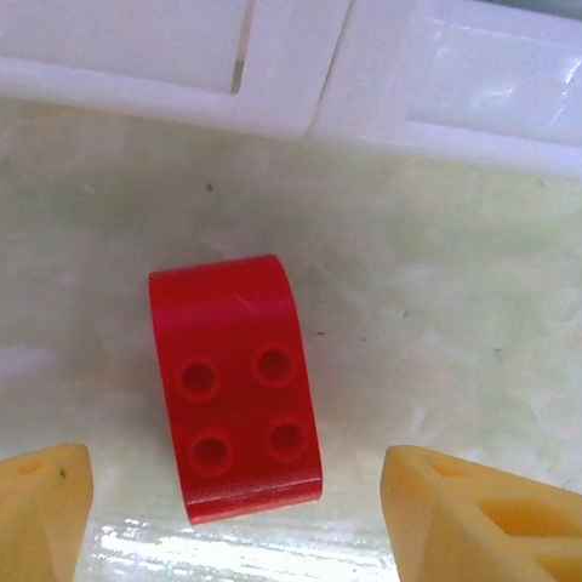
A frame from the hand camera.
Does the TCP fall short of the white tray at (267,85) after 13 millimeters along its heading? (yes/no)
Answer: Yes
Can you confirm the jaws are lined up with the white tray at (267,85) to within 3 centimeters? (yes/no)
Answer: No
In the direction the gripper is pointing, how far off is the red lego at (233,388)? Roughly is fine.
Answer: About 1 centimeter
